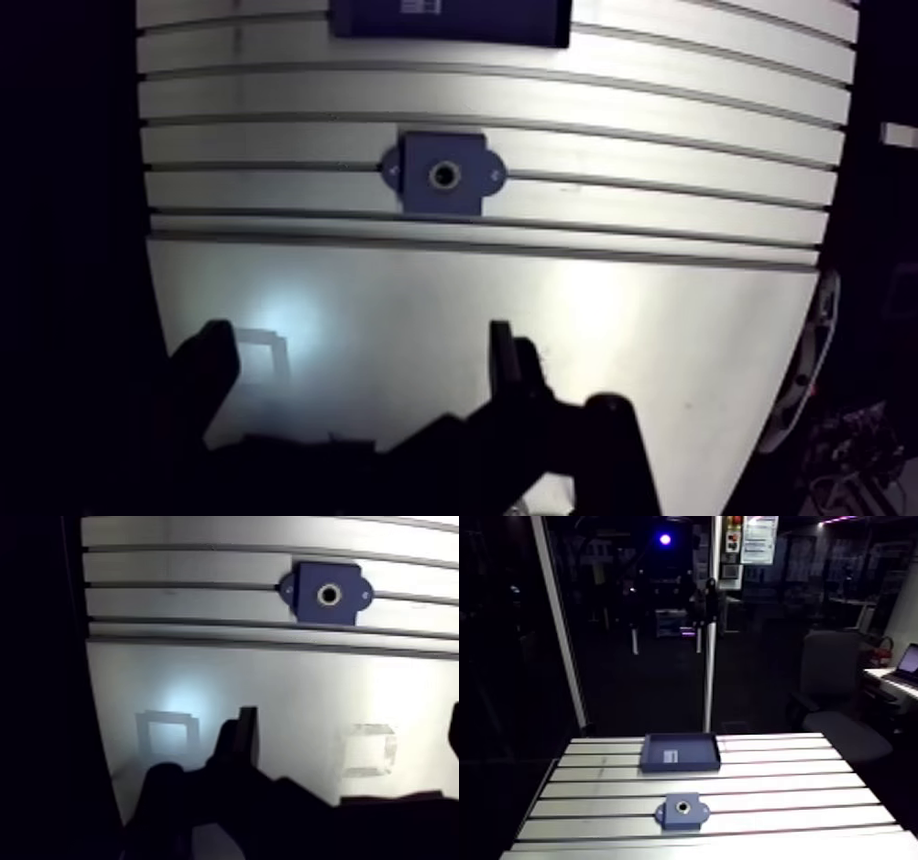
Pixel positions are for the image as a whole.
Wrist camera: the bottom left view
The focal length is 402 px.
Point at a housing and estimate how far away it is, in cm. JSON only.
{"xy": [305, 581], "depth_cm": 47.8}
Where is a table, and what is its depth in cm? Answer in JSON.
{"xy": [262, 682], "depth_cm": 54.6}
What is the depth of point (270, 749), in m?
0.593
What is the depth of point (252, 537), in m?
0.479
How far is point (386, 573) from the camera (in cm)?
49.7
